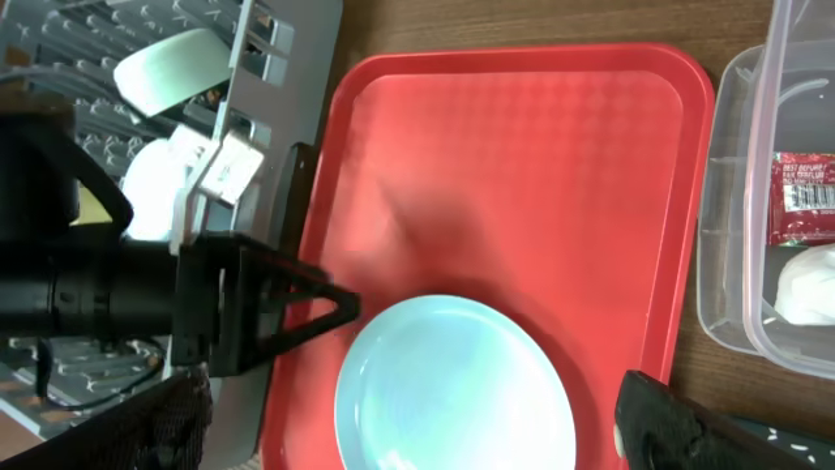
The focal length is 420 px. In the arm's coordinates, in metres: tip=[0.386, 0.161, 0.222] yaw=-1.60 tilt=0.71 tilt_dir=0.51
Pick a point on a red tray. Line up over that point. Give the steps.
Red tray: at (509, 189)
Going straight down, the gripper lands at: (545, 332)
Error right in the picture: about -0.022 m
Error up in the picture: about 0.105 m
Picture right, in the arm's axes = (cos(yaw), sin(yaw)) = (cos(-1.60), sin(-1.60)) = (-0.029, -1.000)
Picture up, in the arm's axes = (-sin(yaw), cos(yaw)) = (1.000, -0.029)
Move = error right * picture right + error up * picture up = -0.022 * (-0.029, -1.000) + 0.105 * (1.000, -0.029) = (0.106, 0.019) m
Target = tip + move = (0.386, 0.161) + (0.106, 0.019) = (0.492, 0.180) m
Length of the move = sqrt(0.106^2 + 0.019^2) = 0.108 m
Already lined up (within 0.02 m)? 0.108 >= 0.02, so no
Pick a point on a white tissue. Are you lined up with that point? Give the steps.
White tissue: at (804, 306)
Going straight down, the gripper lands at: (545, 332)
Error right in the picture: about 0.135 m
Error up in the picture: about 0.019 m
Picture right, in the arm's axes = (cos(yaw), sin(yaw)) = (cos(-1.60), sin(-1.60)) = (-0.029, -1.000)
Picture up, in the arm's axes = (-sin(yaw), cos(yaw)) = (1.000, -0.029)
Move = error right * picture right + error up * picture up = 0.135 * (-0.029, -1.000) + 0.019 * (1.000, -0.029) = (0.015, -0.136) m
Target = tip + move = (0.386, 0.161) + (0.015, -0.136) = (0.401, 0.025) m
Length of the move = sqrt(0.015^2 + (-0.136)^2) = 0.137 m
Lined up (within 0.02 m)? 0.137 >= 0.02, so no
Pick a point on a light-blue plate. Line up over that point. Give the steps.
Light-blue plate: at (453, 400)
Going straight down, the gripper lands at: (545, 332)
Error right in the picture: about -0.070 m
Error up in the picture: about -0.052 m
Picture right, in the arm's axes = (cos(yaw), sin(yaw)) = (cos(-1.60), sin(-1.60)) = (-0.029, -1.000)
Picture up, in the arm's axes = (-sin(yaw), cos(yaw)) = (1.000, -0.029)
Move = error right * picture right + error up * picture up = -0.070 * (-0.029, -1.000) + (-0.052) * (1.000, -0.029) = (-0.050, 0.072) m
Target = tip + move = (0.386, 0.161) + (-0.050, 0.072) = (0.336, 0.233) m
Length of the move = sqrt((-0.050)^2 + 0.072^2) = 0.088 m
Already lined up (within 0.02 m)? 0.088 >= 0.02, so no
